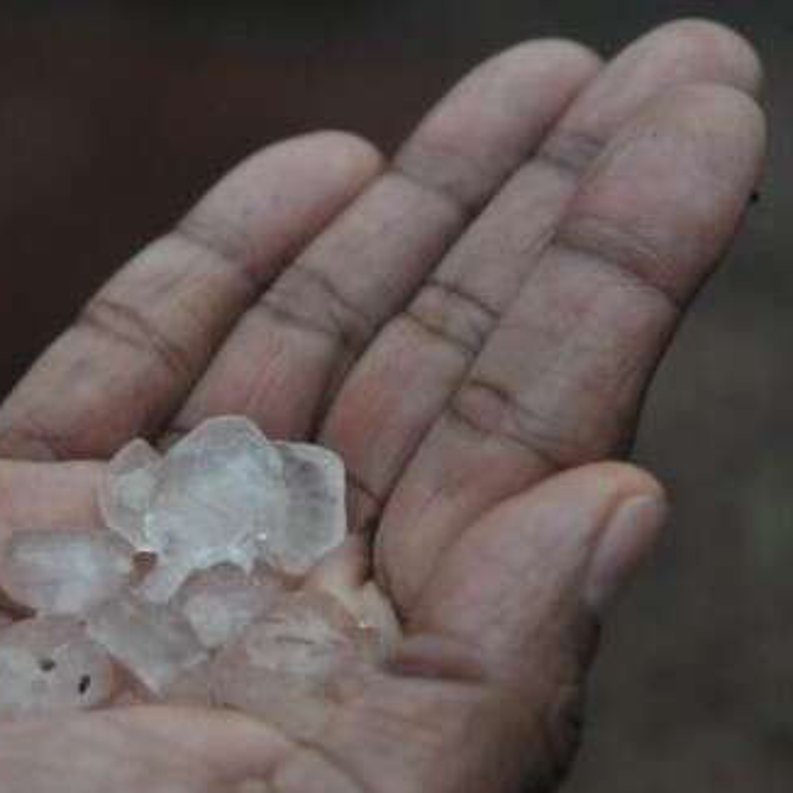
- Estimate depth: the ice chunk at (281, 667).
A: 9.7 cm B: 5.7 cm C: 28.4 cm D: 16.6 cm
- C: 28.4 cm
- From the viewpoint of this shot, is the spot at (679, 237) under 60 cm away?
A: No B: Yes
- B: Yes
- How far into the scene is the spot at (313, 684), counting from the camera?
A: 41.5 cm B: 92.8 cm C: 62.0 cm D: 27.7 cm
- D: 27.7 cm
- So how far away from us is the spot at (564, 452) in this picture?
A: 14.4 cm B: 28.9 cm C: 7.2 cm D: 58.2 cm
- B: 28.9 cm
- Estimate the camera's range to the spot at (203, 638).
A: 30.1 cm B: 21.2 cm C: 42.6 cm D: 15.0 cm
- A: 30.1 cm
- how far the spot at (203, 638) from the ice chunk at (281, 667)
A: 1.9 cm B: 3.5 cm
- A: 1.9 cm
